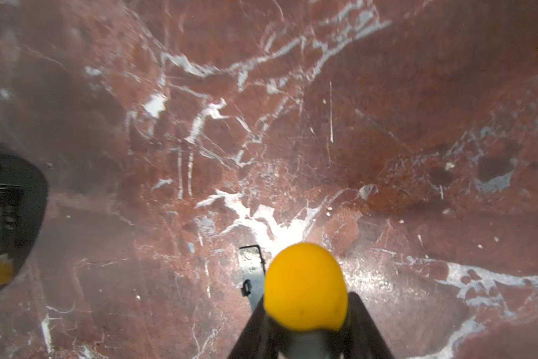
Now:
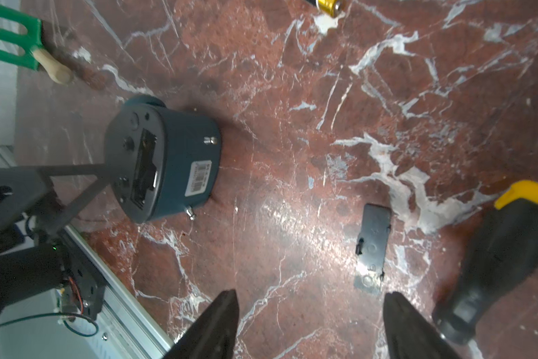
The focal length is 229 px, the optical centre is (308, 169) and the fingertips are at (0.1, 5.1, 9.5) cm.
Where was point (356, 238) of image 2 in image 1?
[242, 281]
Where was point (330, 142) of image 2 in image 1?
[193, 206]
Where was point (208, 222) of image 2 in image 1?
[117, 320]
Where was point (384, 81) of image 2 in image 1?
[215, 143]
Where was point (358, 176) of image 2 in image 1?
[225, 228]
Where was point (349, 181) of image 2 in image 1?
[220, 234]
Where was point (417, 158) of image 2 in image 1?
[260, 196]
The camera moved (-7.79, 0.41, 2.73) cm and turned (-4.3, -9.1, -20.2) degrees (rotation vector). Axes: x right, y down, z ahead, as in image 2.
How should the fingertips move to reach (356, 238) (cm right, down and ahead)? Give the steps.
Match in image 1: (242, 281)
Lens distortion: small
Corrected for the turn = (242, 281) rotated by (4.3, 9.1, 20.2) degrees = (252, 235)
Parallax in x = 252 − 356 = -104 px
Pixels from centre = 252 − 308 = -56 px
Depth = (focal length × move right − pixels from centre × move ahead) ÷ parallax = (229 × (-7.79) − (-56) × 2.73) ÷ (-104) = (-1783.91 − (-152.88)) ÷ (-104) = -1631.03 ÷ (-104) = 15.7 cm
Right of the camera ≈ 3.2 cm
Down from the camera ≈ 4.4 cm
Offset = (right, down, depth) − fingertips = (3.2, 4.4, 15.7) − (0.1, 5.1, 9.5) = (3.1, -0.7, 6.2) cm
If I closed now, would that point be between the fingertips? no
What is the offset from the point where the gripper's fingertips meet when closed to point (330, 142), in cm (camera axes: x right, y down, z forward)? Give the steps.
Match in image 1: (193, 206)
Lens distortion: small
Corrected for the turn = (193, 206) rotated by (4.3, 9.1, 20.2) degrees = (233, 154)
Parallax in x = 233 − 330 = -97 px
Pixels from centre = 233 − 308 = -75 px
Depth = (focal length × move right − pixels from centre × move ahead) ÷ parallax = (229 × (-7.79) − (-75) × 2.73) ÷ (-97) = (-1783.91 − (-204.75)) ÷ (-97) = -1579.16 ÷ (-97) = 16.3 cm
Right of the camera = (x − centre x) × depth ÷ focal length = (330 − 308) × 16.3 ÷ 229 = 1.6 cm
Down from the camera = (y − centre y) × depth ÷ focal length = (142 − 169) × 16.3 ÷ 229 = -1.9 cm
Offset = (right, down, depth) − fingertips = (1.6, -1.9, 16.3) − (0.1, 5.1, 9.5) = (1.5, -7.0, 6.8) cm
If I closed now, would that point be between the fingertips? no
